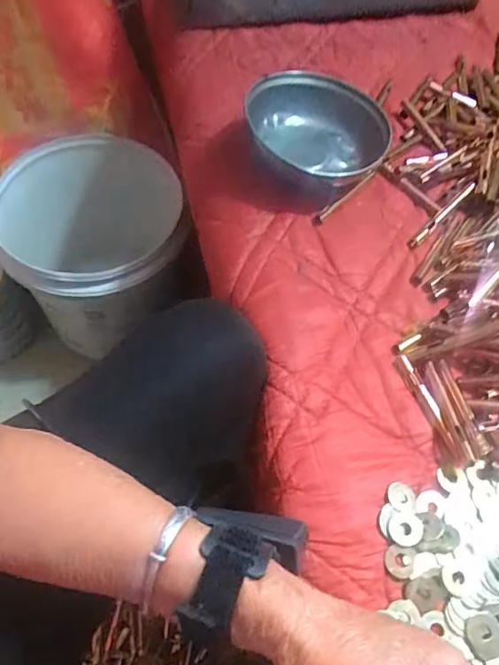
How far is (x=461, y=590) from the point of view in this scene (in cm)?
33.2

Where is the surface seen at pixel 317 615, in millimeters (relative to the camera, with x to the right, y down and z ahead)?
(32, 135, 245)

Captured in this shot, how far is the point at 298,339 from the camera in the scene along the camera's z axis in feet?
1.373

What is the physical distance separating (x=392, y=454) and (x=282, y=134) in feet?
1.082

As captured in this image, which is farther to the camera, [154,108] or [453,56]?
[154,108]

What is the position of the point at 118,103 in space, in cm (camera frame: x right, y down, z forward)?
(-21.3, -37.0, 83.3)

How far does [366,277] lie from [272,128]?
0.183 metres

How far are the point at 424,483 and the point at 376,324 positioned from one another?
135 millimetres

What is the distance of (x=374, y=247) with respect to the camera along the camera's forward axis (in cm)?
47.3

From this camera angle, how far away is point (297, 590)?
256 mm

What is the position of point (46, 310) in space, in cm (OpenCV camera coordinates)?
(-29.8, -3.2, 75.6)

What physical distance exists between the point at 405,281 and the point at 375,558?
235 millimetres

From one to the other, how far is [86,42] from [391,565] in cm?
70.3

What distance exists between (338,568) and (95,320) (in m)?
0.537

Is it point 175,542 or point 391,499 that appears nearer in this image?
point 175,542

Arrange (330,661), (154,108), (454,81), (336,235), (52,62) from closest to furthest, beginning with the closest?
(330,661) < (336,235) < (454,81) < (52,62) < (154,108)

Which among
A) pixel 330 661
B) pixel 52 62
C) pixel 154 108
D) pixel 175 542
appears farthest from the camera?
pixel 154 108

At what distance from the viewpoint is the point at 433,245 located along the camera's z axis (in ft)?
1.552

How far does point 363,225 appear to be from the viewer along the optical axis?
0.481 meters

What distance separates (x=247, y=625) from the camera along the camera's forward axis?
9.85 inches

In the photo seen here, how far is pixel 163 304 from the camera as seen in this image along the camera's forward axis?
0.715m

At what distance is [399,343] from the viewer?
42.8 centimetres

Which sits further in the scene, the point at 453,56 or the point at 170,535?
the point at 453,56
